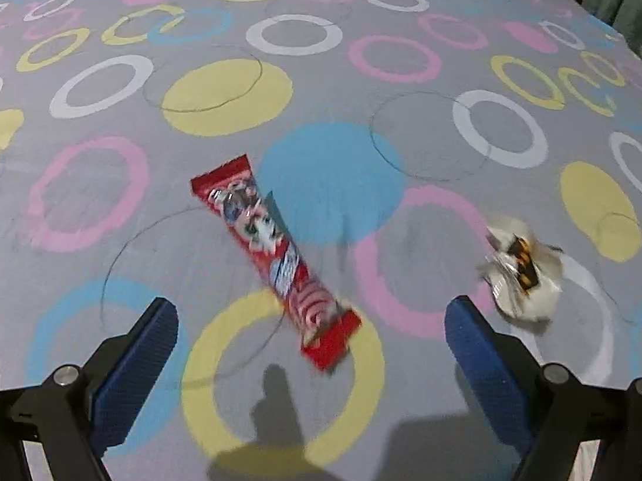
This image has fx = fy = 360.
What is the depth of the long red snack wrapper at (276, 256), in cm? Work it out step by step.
True size: about 11.9 cm
Edges: (216, 168), (344, 353)
Apparent size = sqrt((344 - 216)^2 + (353 - 168)^2) = 225 px
Distance = focal length * true size / apparent size = 360 * 11.9 / 225 = 19.0 cm
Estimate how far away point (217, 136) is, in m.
0.260
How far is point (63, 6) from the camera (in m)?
0.445
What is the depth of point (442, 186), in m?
0.247
